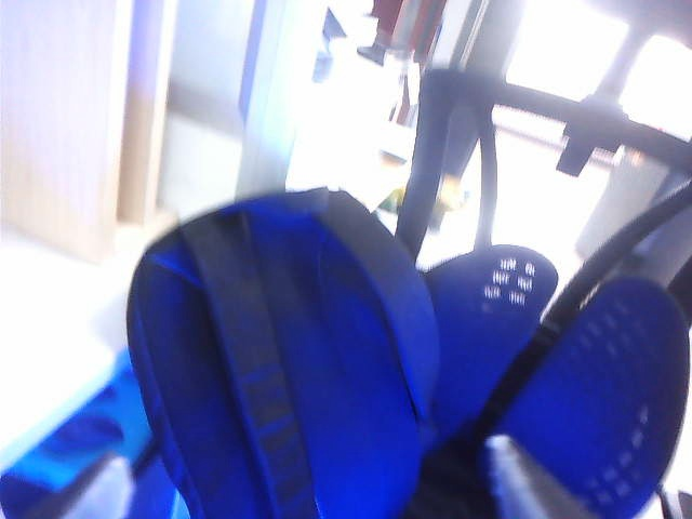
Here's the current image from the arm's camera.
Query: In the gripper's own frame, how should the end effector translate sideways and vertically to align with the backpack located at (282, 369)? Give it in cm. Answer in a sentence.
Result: Aligning the claw with the backpack located at (282, 369) in the gripper frame takes 6.0 centimetres left and 22.7 centimetres down.
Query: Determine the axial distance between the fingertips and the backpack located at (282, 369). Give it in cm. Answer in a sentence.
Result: Only counting the approach direction, the backpack located at (282, 369) is forward of the fingertip plane by 28.1 centimetres.
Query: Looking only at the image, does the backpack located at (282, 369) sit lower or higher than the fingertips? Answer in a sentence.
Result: In the image, the backpack located at (282, 369) appears higher than the fingertips.
